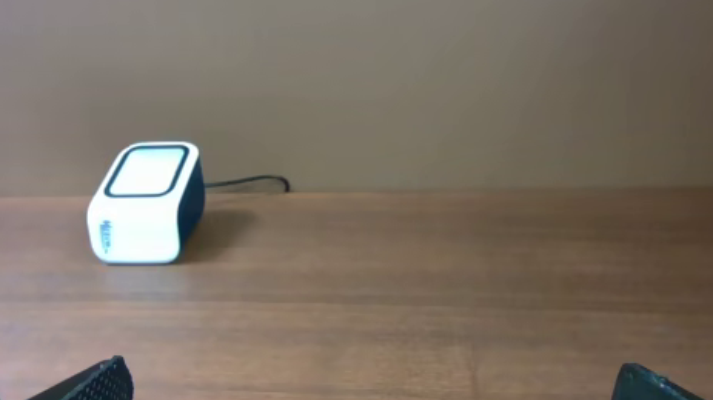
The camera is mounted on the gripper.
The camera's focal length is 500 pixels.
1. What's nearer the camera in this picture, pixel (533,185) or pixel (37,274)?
pixel (37,274)
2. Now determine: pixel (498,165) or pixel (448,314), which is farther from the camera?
pixel (498,165)
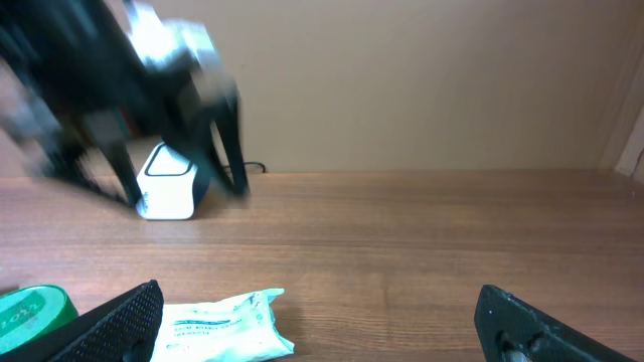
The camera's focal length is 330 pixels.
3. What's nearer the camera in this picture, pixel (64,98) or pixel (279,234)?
pixel (64,98)
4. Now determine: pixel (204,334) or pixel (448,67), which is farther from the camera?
pixel (448,67)
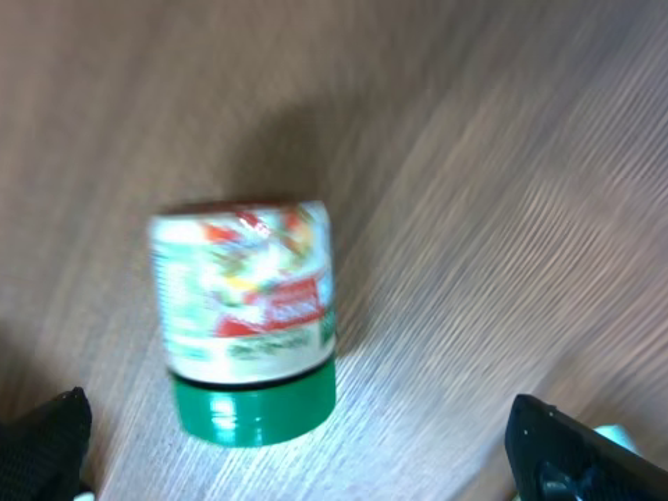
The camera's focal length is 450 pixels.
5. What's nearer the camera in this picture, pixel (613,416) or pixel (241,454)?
pixel (613,416)
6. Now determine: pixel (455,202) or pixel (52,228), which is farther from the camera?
pixel (52,228)
